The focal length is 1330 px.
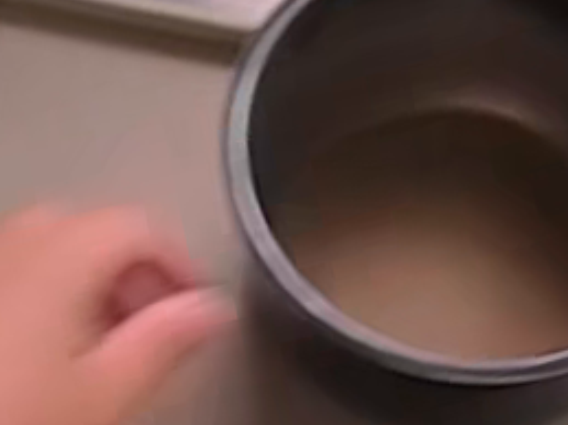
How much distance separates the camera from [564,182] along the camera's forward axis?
70.6 centimetres

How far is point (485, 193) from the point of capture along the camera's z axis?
0.73 metres

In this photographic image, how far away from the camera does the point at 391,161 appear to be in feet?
2.43

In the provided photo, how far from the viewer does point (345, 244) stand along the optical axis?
0.76 m

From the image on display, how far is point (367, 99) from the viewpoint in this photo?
0.73 metres

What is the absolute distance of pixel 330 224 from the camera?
754 millimetres

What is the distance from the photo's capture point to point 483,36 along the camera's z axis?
70.4 centimetres

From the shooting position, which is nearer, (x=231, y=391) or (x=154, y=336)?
(x=154, y=336)

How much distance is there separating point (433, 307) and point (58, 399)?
434mm

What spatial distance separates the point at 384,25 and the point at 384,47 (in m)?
0.01

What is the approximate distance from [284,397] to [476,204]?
151 millimetres

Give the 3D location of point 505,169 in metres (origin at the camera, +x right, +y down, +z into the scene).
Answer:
(0.119, -0.023, 0.720)

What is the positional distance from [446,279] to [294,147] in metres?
0.11

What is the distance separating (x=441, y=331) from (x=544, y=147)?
0.393ft

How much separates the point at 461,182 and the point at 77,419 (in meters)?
0.42

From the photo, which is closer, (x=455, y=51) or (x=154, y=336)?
(x=154, y=336)

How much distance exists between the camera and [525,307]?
730mm

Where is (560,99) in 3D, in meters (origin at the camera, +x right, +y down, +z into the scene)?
(0.143, -0.058, 0.695)

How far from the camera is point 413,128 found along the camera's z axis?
0.73 m

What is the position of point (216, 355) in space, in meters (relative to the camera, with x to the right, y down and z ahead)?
(-0.036, 0.075, 0.690)

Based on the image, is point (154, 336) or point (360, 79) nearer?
point (154, 336)
